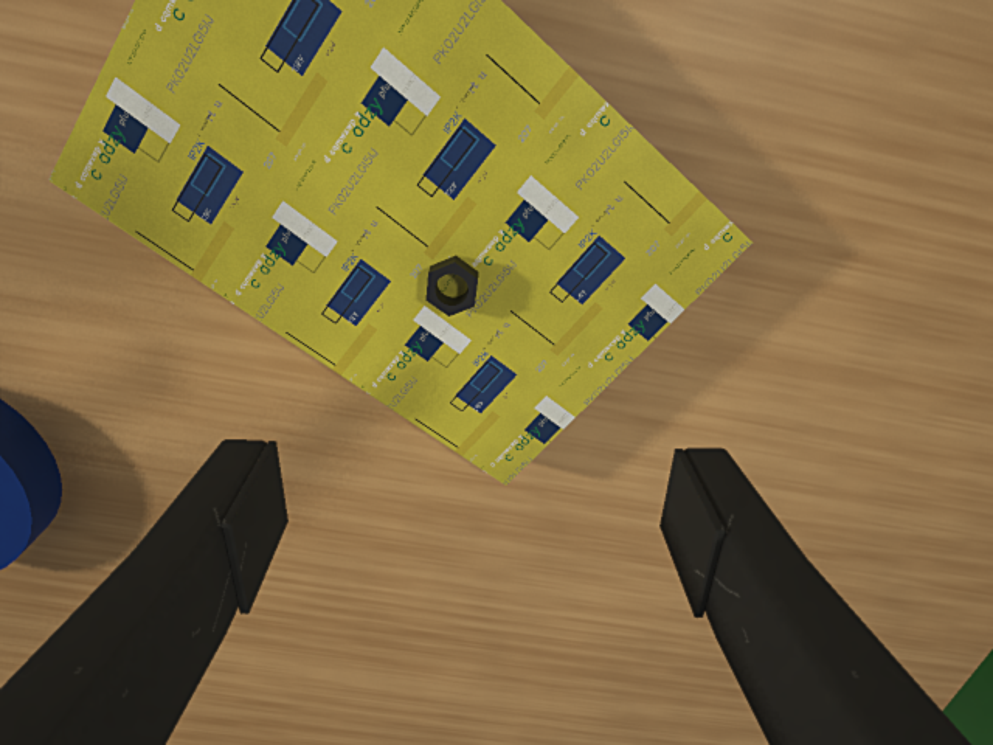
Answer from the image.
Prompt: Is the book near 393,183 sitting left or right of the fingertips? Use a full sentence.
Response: The book near 393,183 lies to the gripper's left.

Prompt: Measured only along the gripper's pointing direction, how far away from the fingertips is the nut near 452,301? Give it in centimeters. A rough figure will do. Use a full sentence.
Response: Along the gripper's pointing direction, the nut near 452,301 lies ahead of the fingertips by 13 centimeters.

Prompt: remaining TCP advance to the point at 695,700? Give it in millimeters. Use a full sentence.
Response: Moving straight along its axis, the tool tip reaches the level of the point at 695,700 after 162 millimeters.

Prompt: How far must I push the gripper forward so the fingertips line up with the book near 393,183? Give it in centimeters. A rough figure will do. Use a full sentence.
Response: Looking down the gripper's axis, the fingertips are behind the book near 393,183 by 14 centimeters.

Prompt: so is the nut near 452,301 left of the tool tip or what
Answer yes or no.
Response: yes

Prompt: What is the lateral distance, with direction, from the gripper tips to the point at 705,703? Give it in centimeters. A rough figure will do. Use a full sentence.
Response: The lateral move that lines the hand up with the point at 705,703 is 14 centimeters right.

